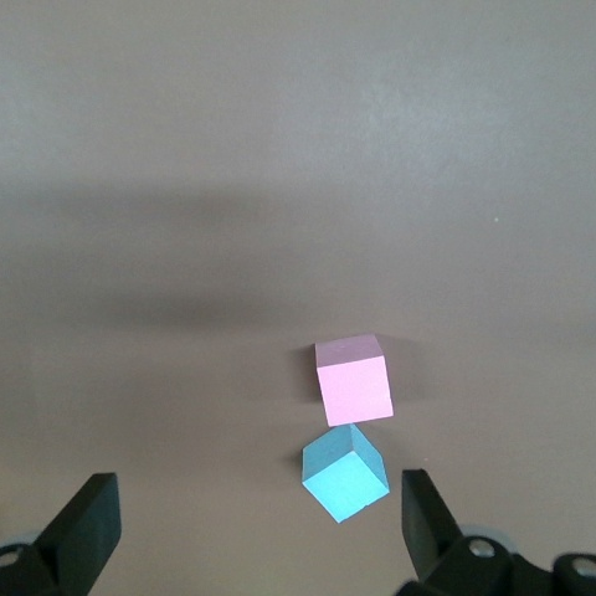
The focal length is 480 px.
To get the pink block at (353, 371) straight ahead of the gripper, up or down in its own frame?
In the gripper's frame, the vertical direction toward the pink block at (353, 371) is down.
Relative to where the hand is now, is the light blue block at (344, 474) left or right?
Right!
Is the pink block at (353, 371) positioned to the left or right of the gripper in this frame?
right
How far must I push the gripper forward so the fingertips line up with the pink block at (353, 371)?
25.3 cm in the pointing direction.
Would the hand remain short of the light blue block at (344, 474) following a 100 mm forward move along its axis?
Yes.
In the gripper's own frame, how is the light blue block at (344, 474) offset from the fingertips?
Move 6.2 cm to the right, 13.9 cm down and 27.6 cm forward.
